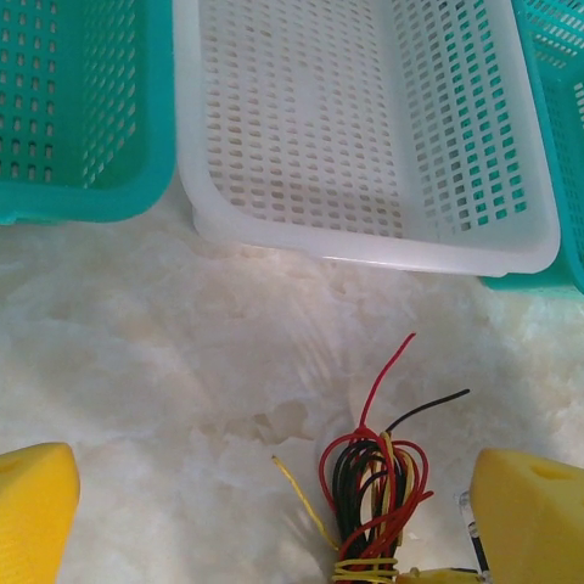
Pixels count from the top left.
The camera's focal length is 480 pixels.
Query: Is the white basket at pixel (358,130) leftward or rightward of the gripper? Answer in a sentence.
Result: The lateral correction needed for the white basket at pixel (358,130) is to the right.
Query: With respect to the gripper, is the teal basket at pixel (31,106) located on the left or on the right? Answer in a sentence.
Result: The teal basket at pixel (31,106) is positioned to the gripper's left.
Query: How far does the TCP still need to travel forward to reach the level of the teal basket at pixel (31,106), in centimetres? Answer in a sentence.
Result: Looking down the gripper's axis, the fingertips are behind the teal basket at pixel (31,106) by 24.4 cm.
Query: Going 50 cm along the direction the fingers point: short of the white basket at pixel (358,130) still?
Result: No.
